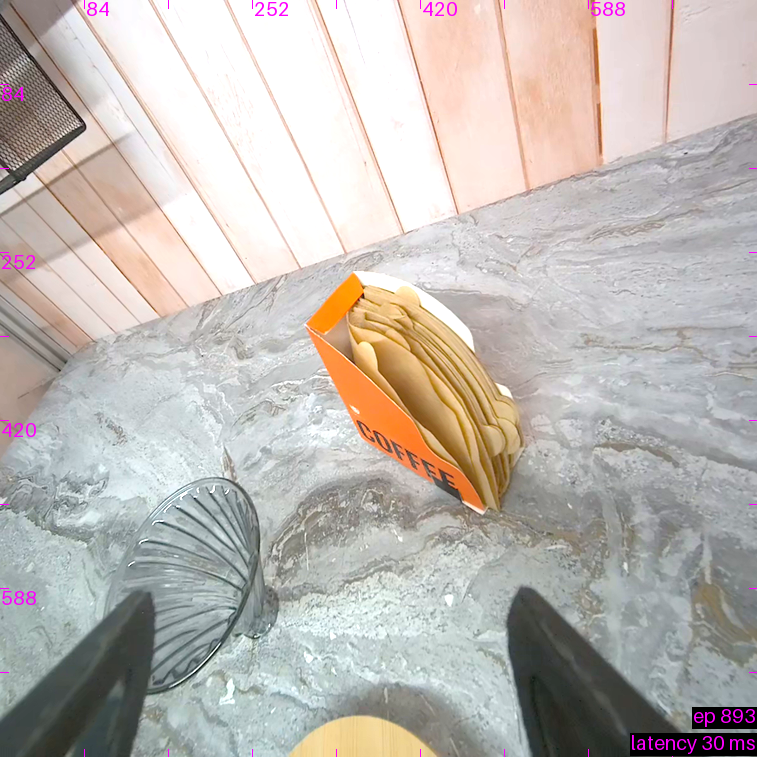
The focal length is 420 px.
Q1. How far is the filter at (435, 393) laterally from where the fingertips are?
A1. 66mm to the right

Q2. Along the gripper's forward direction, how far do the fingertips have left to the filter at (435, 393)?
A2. 158mm

